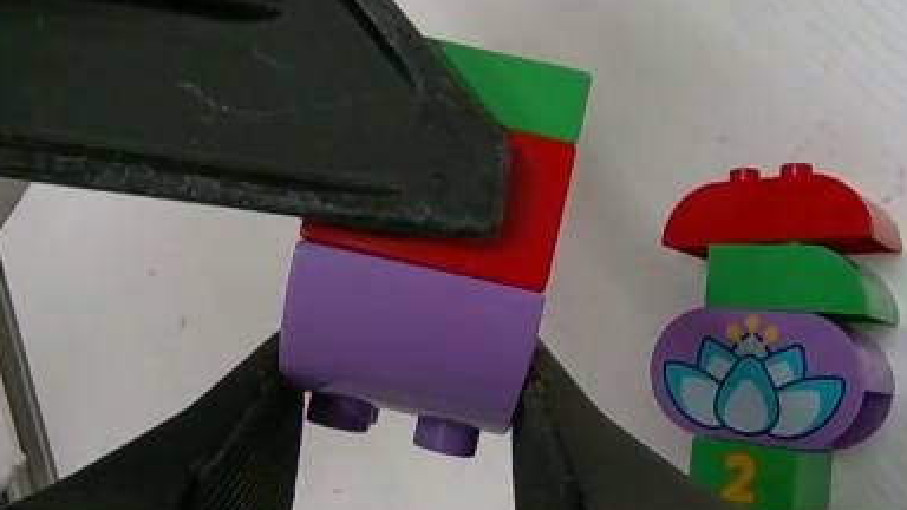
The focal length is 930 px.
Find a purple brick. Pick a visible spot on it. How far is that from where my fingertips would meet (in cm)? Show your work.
Where the fingertips would meet: at (407, 355), depth ≈ 14.9 cm
Purple brick: at (390, 334), depth ≈ 11.7 cm
Ahead = object depth − fingertip depth = 11.7 − 14.9 = -3.2 cm
Right of the fingertips ≈ -0.1 cm
Down from the fingertips ≈ -0.6 cm
Straight-line distance = √(ahead² + right² + down²) = √((-3.2)² + (-0.1)² + (-0.6)²) = 3.3 cm
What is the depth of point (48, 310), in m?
0.595
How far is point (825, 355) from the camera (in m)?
0.255
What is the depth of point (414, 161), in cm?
10.8
